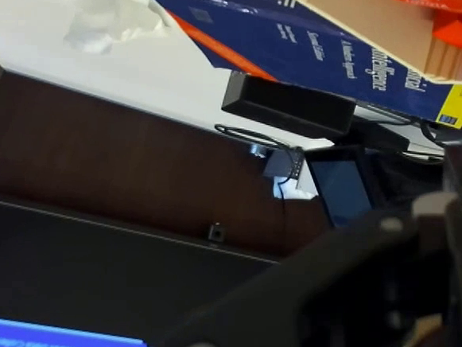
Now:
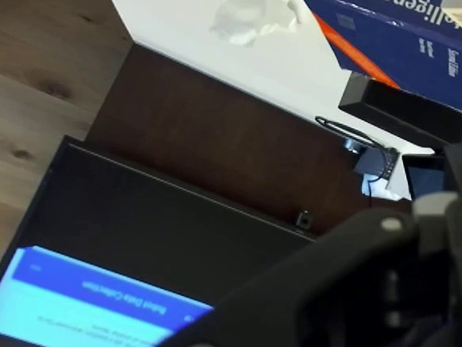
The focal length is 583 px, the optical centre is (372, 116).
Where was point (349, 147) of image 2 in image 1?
[255, 152]
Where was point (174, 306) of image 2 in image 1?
[86, 345]
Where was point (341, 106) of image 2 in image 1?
[224, 107]
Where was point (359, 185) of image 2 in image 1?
[271, 189]
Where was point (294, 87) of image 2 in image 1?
[184, 96]
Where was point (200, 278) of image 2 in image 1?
[111, 311]
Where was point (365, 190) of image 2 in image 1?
[277, 193]
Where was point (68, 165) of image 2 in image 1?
out of view
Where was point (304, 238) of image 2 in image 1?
[221, 252]
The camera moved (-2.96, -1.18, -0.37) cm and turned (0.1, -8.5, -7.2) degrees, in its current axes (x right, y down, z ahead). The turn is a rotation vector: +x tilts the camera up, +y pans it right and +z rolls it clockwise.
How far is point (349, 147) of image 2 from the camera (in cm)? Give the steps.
In image 1: (255, 152)
Lens distortion: small
With the camera's turn undone = (255, 152) rotated by (-0.1, 8.5, 7.2) degrees = (339, 143)
Shift in x = 339 - 349 = -10 px
Pixels from centre = 339 - 372 = -33 px
Depth = (focal length × move right - pixels from centre × move ahead) / shift = (583 × (-2.96) - (-33) × (-0.37)) / (-10) = (-1725.68 - 12.21) / (-10) = -1737.89 / (-10) = 173.8 cm
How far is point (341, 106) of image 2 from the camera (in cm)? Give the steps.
In image 1: (224, 107)
Lens distortion: small
With the camera's turn undone = (224, 107) rotated by (-0.1, 8.5, 7.2) degrees = (315, 96)
Shift in x = 315 - 341 = -26 px
Pixels from centre = 315 - 372 = -57 px
Depth = (focal length × move right - pixels from centre × move ahead) / shift = (583 × (-2.96) - (-57) × (-0.37)) / (-26) = (-1725.68 - 21.09) / (-26) = -1746.77 / (-26) = 67.2 cm
